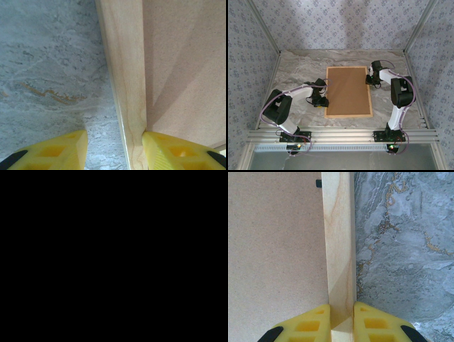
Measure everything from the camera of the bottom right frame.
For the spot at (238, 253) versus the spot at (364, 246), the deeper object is the spot at (238, 253).
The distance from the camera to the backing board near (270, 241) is 10.7 cm.
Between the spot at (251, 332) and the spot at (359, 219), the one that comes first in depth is the spot at (359, 219).
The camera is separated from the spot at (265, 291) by 11.8 cm.
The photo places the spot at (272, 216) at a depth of 10.2 cm.
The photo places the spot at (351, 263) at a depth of 8.3 cm.
